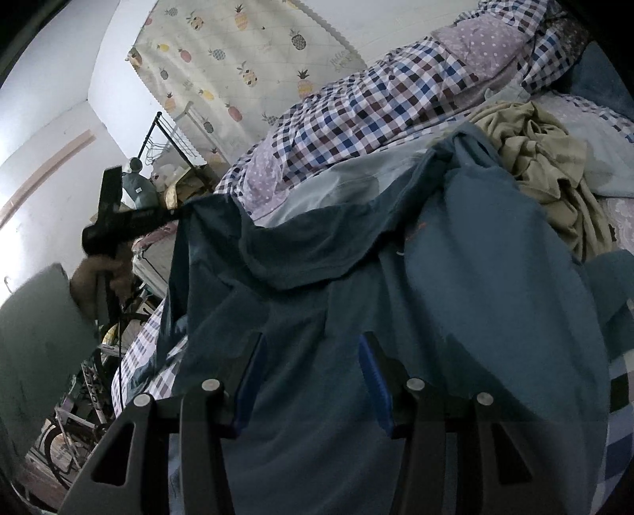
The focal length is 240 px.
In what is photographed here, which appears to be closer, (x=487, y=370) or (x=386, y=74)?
(x=487, y=370)

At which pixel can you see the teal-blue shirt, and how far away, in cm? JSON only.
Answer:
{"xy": [456, 309], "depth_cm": 14.0}

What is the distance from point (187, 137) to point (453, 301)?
1.83 m

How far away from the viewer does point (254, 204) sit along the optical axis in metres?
0.85

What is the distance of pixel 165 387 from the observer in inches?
12.93

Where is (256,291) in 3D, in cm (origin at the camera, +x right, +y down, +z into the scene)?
(-6.5, 1.9, 27.7)

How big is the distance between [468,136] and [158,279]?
148.3 cm

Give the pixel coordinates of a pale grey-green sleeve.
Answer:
(40, 341)

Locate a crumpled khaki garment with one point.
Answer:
(543, 159)

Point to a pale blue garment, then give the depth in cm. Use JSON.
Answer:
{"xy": [337, 186], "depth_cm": 32.9}

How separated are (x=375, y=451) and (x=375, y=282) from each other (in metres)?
0.16

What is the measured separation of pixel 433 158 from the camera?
0.25 meters

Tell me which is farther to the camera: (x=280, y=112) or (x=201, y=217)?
(x=280, y=112)

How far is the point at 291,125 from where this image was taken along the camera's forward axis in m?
0.71

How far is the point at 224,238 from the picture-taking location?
0.29 m

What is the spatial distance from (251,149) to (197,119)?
0.62 metres

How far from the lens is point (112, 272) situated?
0.24 metres

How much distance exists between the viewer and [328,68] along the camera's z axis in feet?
2.67

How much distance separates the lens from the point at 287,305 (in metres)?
0.26

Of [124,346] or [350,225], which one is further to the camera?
[124,346]

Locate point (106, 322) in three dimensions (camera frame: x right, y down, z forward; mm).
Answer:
(-276, 64, 235)

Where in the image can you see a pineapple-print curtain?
[246,67]
